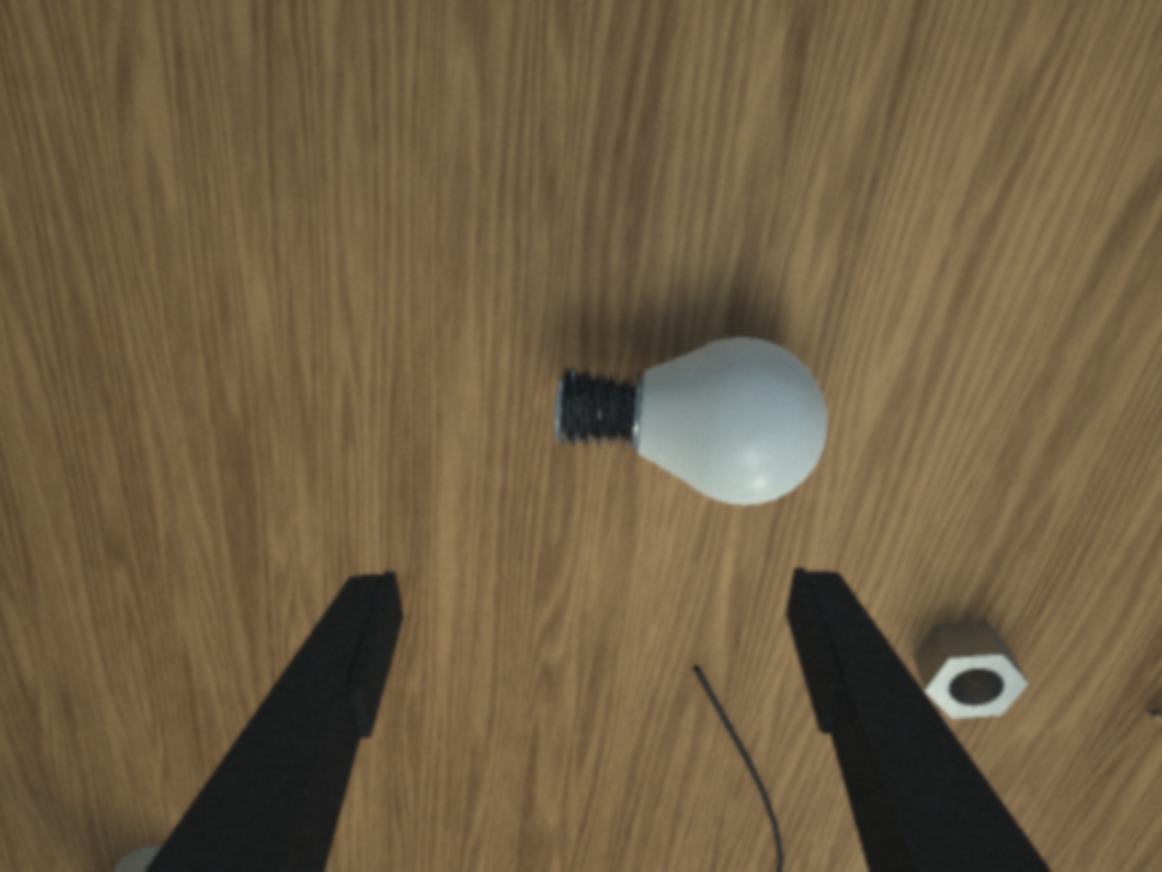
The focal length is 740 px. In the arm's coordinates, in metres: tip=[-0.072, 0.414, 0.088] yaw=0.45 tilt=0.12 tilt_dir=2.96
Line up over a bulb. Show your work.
Bulb: at (707, 417)
Where the gripper would land: (630, 331)
Offset right in the image ~ 0.025 m
Offset up in the image ~ -0.006 m
Image right, in the arm's axes = (cos(yaw), sin(yaw)) = (cos(0.45), sin(0.45)) = (0.900, 0.435)
Image up, in the arm's axes = (-sin(yaw), cos(yaw)) = (-0.435, 0.900)
Move = offset right * image right + offset up * image up = 0.025 * (0.900, 0.435) + (-0.006) * (-0.435, 0.900) = (0.025, 0.005) m
Goal = tip + move = (-0.072, 0.414) + (0.025, 0.005) = (-0.047, 0.419) m
Distance to move = sqrt(0.025**2 + 0.005**2) = 0.025 m
Lined up to begin with (within 0.02 m)? 0.025 >= 0.02, so no
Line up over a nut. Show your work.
Nut: at (972, 686)
Where the gripper would land: (630, 331)
Offset right in the image ~ 0.138 m
Offset up in the image ~ -0.145 m
Image right, in the arm's axes = (cos(yaw), sin(yaw)) = (cos(0.45), sin(0.45)) = (0.900, 0.435)
Image up, in the arm's axes = (-sin(yaw), cos(yaw)) = (-0.435, 0.900)
Move = offset right * image right + offset up * image up = 0.138 * (0.900, 0.435) + (-0.145) * (-0.435, 0.900) = (0.187, -0.070) m
Goal = tip + move = (-0.072, 0.414) + (0.187, -0.070) = (0.115, 0.344) m
Distance to move = sqrt(0.187**2 + (-0.070)**2) = 0.200 m
Lined up to begin with (within 0.02 m)? 0.200 >= 0.02, so no
